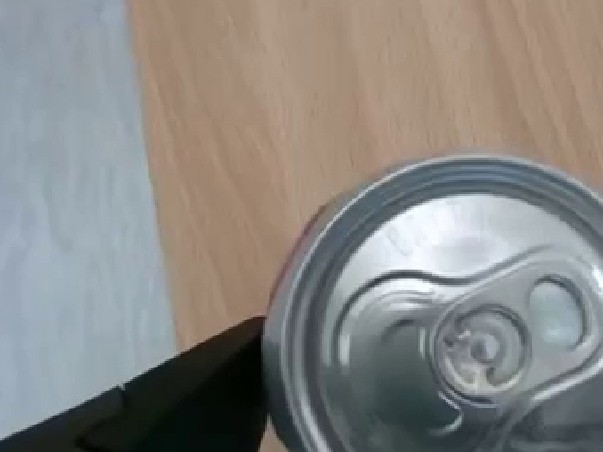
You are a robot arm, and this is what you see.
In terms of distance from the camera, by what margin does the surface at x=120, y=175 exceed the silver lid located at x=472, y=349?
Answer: 7.6 in
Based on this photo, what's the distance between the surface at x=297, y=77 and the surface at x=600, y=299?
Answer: 6.3 in
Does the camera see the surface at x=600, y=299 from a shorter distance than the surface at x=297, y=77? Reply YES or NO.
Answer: YES
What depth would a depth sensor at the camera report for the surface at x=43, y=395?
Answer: 10.1 in
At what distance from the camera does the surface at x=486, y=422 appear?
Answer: 3.2 in
